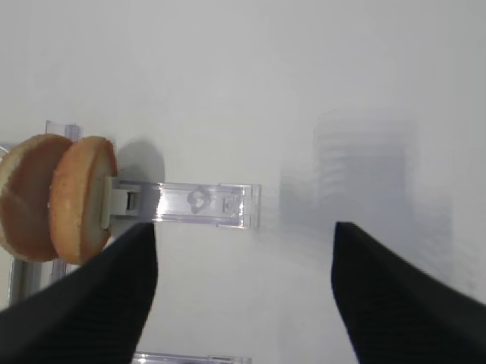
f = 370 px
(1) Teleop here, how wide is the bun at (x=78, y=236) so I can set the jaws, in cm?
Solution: 3.8
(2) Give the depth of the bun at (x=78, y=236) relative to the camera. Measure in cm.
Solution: 24.1
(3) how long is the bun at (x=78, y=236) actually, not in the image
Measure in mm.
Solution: 86
